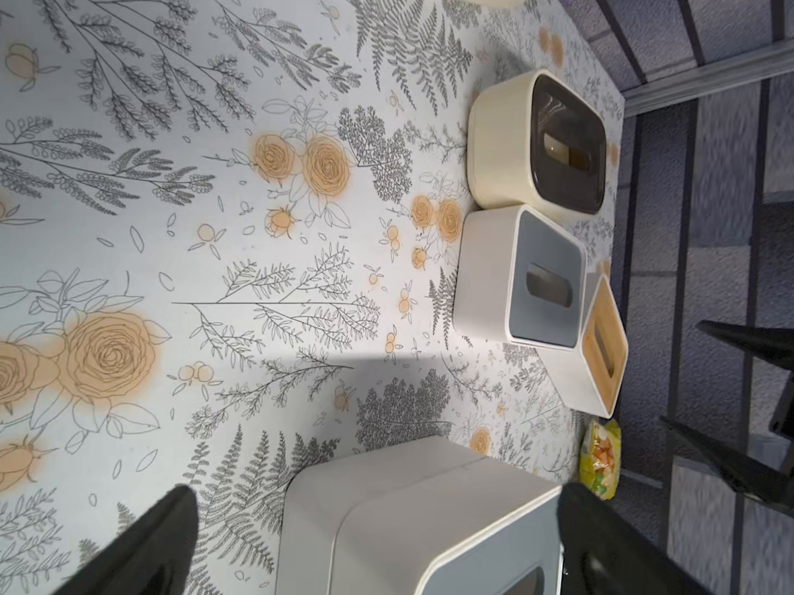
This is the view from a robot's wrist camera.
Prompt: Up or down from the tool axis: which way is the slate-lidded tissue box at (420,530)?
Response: down

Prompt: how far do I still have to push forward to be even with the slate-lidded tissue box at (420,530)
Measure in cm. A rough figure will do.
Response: approx. 6cm

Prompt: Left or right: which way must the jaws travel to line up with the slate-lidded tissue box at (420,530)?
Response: right

